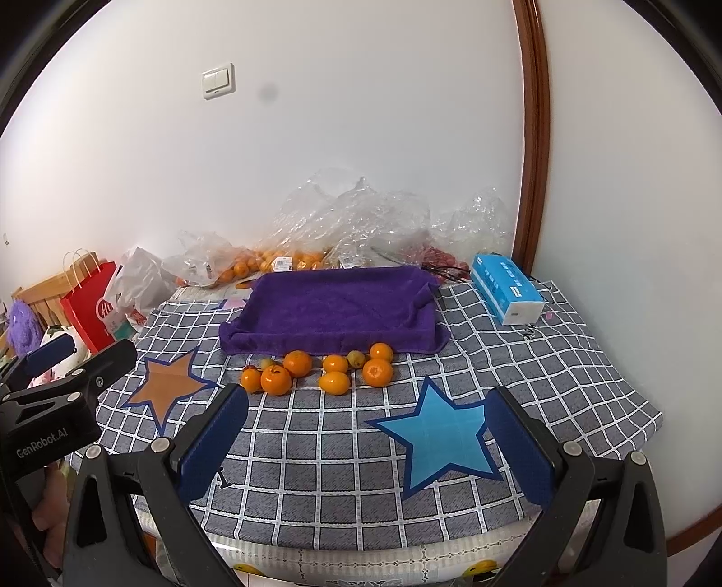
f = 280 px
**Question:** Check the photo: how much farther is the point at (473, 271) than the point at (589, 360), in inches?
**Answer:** The camera's distance to the point at (473, 271) is greater than its distance to the point at (589, 360) by 7.2 inches.

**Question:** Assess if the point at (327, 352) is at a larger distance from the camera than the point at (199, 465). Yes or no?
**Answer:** yes

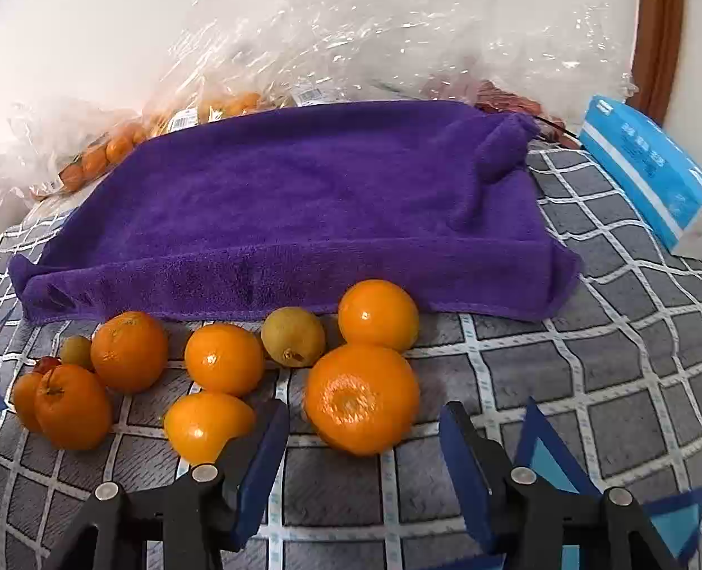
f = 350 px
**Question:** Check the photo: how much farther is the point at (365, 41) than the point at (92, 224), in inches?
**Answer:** The camera's distance to the point at (365, 41) is greater than its distance to the point at (92, 224) by 1.5 inches.

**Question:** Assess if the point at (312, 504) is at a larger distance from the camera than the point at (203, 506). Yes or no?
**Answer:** yes

